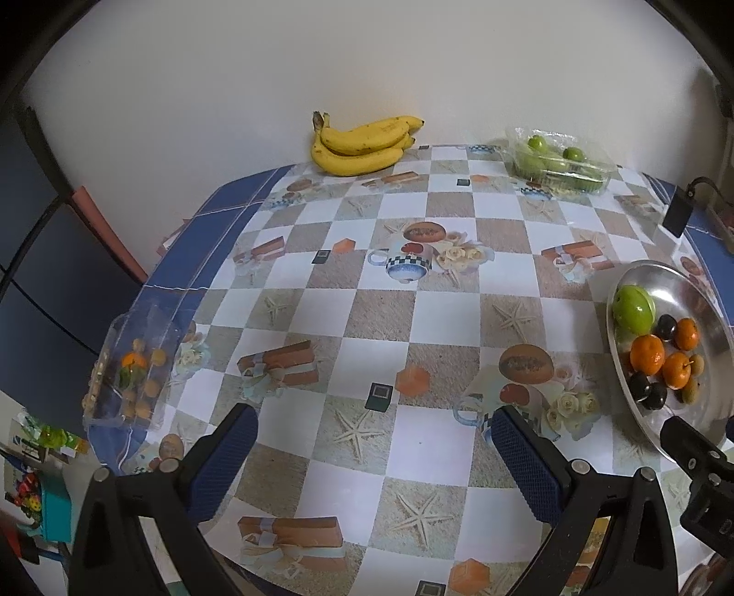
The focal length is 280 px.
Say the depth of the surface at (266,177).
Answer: around 573 millimetres
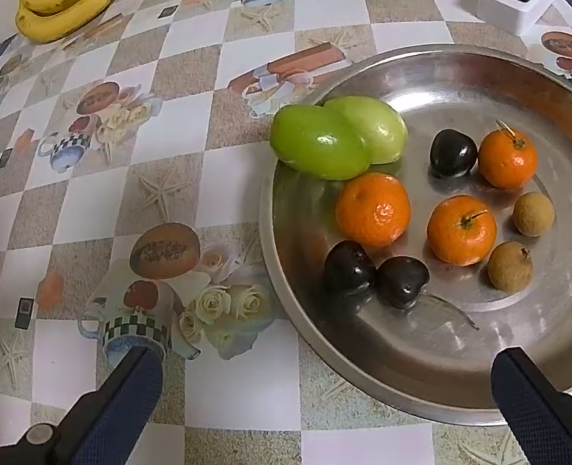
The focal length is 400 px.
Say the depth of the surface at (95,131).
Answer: around 323 millimetres
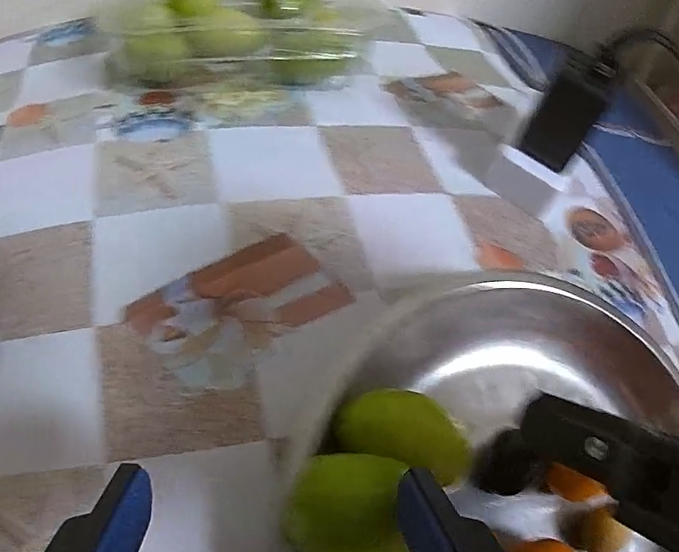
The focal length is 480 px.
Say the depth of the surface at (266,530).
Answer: around 161 millimetres
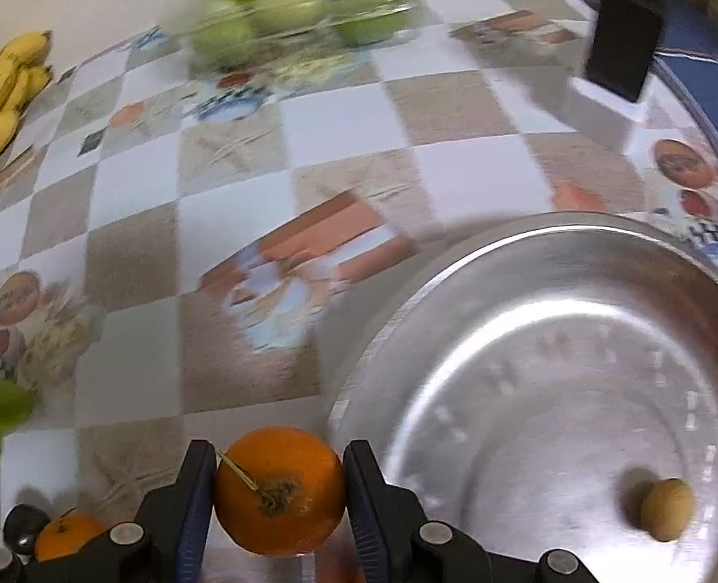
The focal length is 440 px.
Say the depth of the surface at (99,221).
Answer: around 235 millimetres
